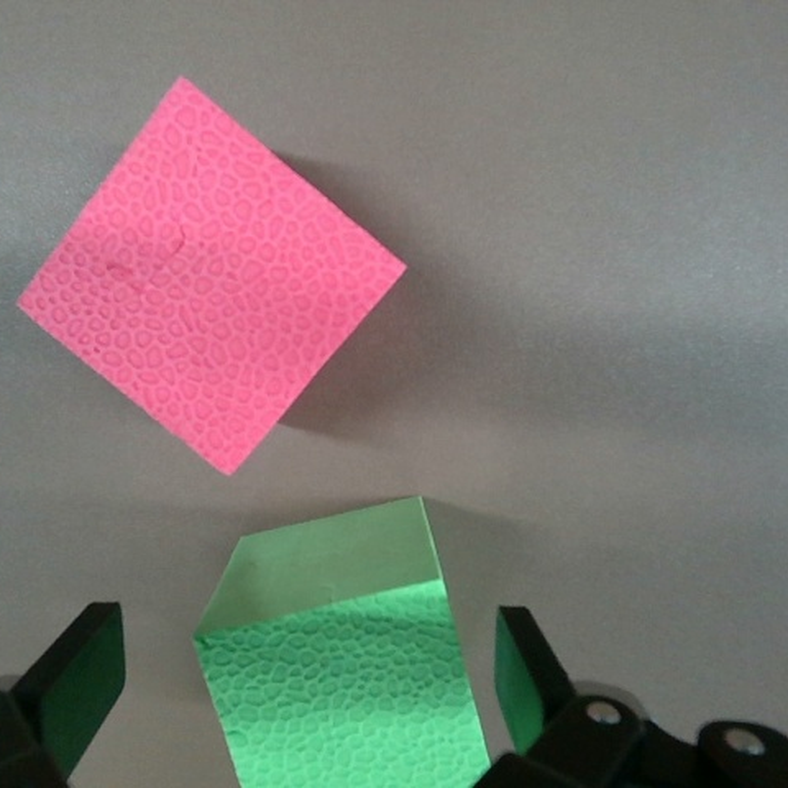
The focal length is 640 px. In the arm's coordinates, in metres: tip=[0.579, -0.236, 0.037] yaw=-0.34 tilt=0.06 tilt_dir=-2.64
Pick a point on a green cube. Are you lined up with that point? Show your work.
Green cube: at (342, 657)
Where the gripper would land: (308, 641)
Error right in the picture ≈ 0.010 m
Error up in the picture ≈ 0.007 m, after correcting for the viewing angle (in raw pixels, the point is below the landing spot)
Picture right, in the arm's axes = (cos(yaw), sin(yaw)) = (cos(-0.34), sin(-0.34)) = (0.943, -0.333)
Picture up, in the arm's axes = (-sin(yaw), cos(yaw)) = (0.333, 0.943)
Move = error right × picture right + error up × picture up = 0.010 × (0.943, -0.333) + 0.007 × (0.333, 0.943) = (0.012, 0.003) m
Goal = tip + move = (0.579, -0.236) + (0.012, 0.003) = (0.591, -0.233) m
Length of the move = √(0.012² + 0.003²) = 0.012 m
Lined up (within 0.02 m)? 0.012 < 0.02, so yes
